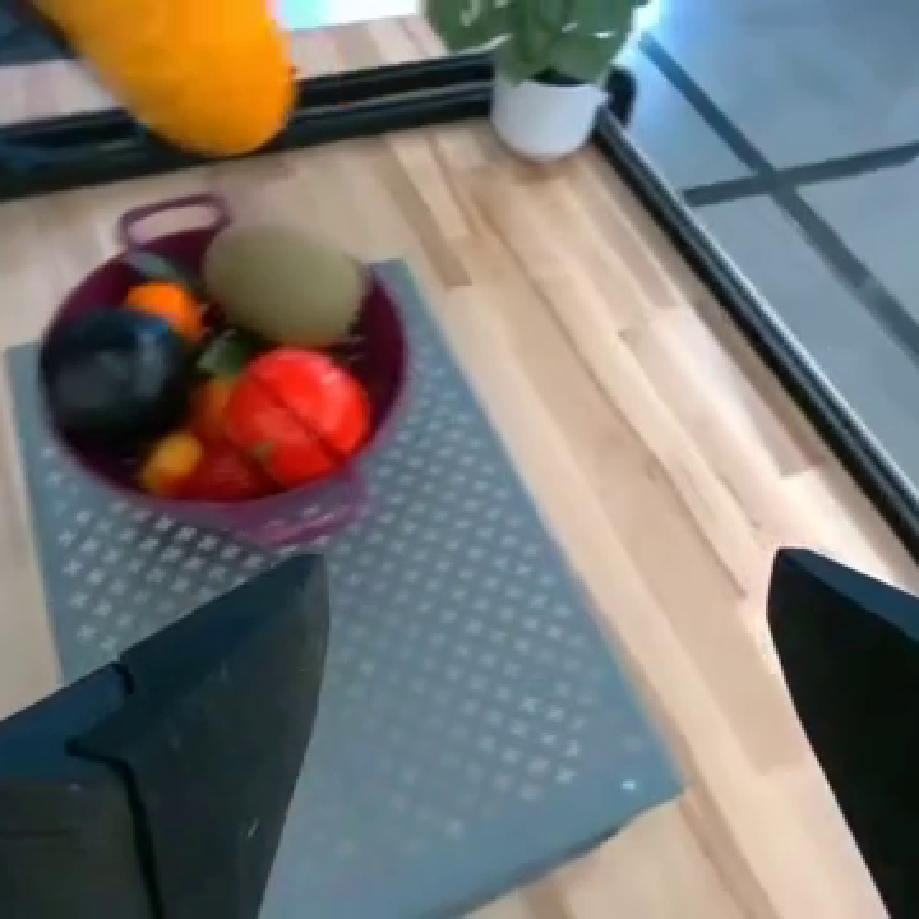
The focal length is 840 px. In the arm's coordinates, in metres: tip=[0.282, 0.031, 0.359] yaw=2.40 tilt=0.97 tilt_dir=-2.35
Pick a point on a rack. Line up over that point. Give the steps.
Rack: pixel (419, 690)
Going straight down, the gripper lands at: (484, 875)
Gap right in the image ≈ -0.027 m
Gap up in the image ≈ 0.070 m
Image right, in the arm's axes = (cos(yaw), sin(yaw)) = (cos(2.40), sin(2.40)) = (-0.737, 0.675)
Image up, in the arm's axes = (-sin(yaw), cos(yaw)) = (-0.675, -0.737)
Move = gap right × image right + gap up × image up = -0.027 × (-0.737, 0.675) + 0.070 × (-0.675, -0.737) = (-0.027, -0.070) m
New position = tip + move = (0.282, 0.031) + (-0.027, -0.070) = (0.255, -0.039) m
Distance to move = √((-0.027)² + (-0.070)²) = 0.075 m
Lined up before moving (within 0.02 m)? 0.075 ≥ 0.02, so no
